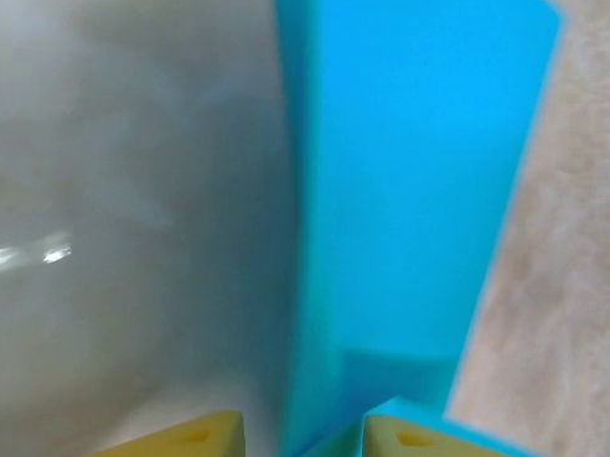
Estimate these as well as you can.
Guess how far pixel x=73, y=182 is from the lens. (in centimetres)
Answer: Pixel x=73, y=182 lies at roughly 9.1 centimetres from the camera.
Guess how far pixel x=151, y=61 is from the lens. (in centimetres)
Answer: Pixel x=151, y=61 lies at roughly 10.3 centimetres from the camera.
Guess how far pixel x=10, y=14 is from the lens. (in centimetres)
Answer: Pixel x=10, y=14 lies at roughly 8.5 centimetres from the camera.
Guess how far pixel x=61, y=279 is from the lens. (in centimetres)
Answer: Pixel x=61, y=279 lies at roughly 8.9 centimetres from the camera.
Guess how far pixel x=232, y=93 is from the lens. (in centimetres)
Answer: Pixel x=232, y=93 lies at roughly 11.7 centimetres from the camera.
Guess how far pixel x=88, y=264 is from the lens. (in centimetres)
Answer: Pixel x=88, y=264 lies at roughly 9.3 centimetres from the camera.
Checking: how far is pixel x=179, y=124 from my camera right now? (in centimetres)
Answer: The distance from the camera to pixel x=179, y=124 is 10.7 centimetres.
